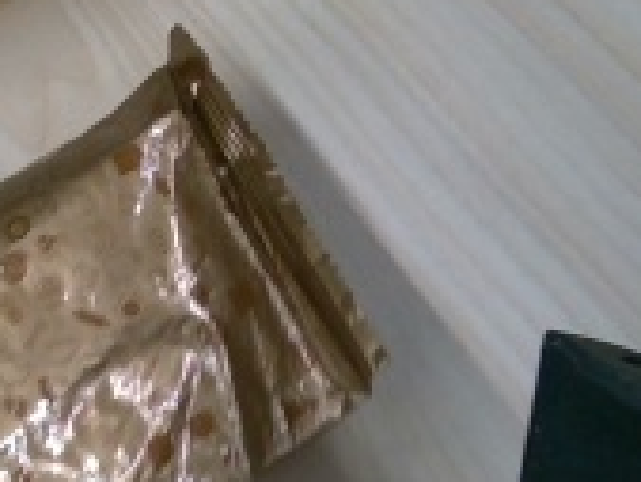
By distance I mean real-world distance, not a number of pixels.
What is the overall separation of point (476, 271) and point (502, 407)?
2.9 centimetres

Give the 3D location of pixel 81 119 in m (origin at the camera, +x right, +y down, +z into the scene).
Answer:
(-0.063, -0.032, 0.212)

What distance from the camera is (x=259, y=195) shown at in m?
0.156

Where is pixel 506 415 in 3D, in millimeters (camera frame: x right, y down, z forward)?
(34, 33, 162)

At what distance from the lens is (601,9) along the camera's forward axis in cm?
20.3

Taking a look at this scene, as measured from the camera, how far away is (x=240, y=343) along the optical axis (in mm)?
146

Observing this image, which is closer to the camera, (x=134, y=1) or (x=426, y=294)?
(x=426, y=294)

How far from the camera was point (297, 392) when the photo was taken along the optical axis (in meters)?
0.142

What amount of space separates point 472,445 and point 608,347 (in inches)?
2.64

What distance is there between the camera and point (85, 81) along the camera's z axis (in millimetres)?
218

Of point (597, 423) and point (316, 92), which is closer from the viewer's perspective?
point (597, 423)

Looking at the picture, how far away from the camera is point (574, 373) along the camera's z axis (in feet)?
0.311

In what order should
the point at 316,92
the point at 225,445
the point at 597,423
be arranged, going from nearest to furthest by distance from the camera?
the point at 597,423 < the point at 225,445 < the point at 316,92

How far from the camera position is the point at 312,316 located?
0.146 m

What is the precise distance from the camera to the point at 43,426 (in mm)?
148

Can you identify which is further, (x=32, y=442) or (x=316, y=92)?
(x=316, y=92)

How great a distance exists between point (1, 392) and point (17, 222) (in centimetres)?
3.5

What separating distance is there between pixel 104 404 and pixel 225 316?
1.11 inches

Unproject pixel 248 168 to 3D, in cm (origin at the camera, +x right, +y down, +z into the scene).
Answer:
(-1.4, -1.4, 15.8)

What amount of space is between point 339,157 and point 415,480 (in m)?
0.075

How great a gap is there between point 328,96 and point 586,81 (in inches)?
2.18

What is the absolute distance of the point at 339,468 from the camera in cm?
16.1

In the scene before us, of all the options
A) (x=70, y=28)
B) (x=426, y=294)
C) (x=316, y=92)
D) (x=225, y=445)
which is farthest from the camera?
(x=70, y=28)
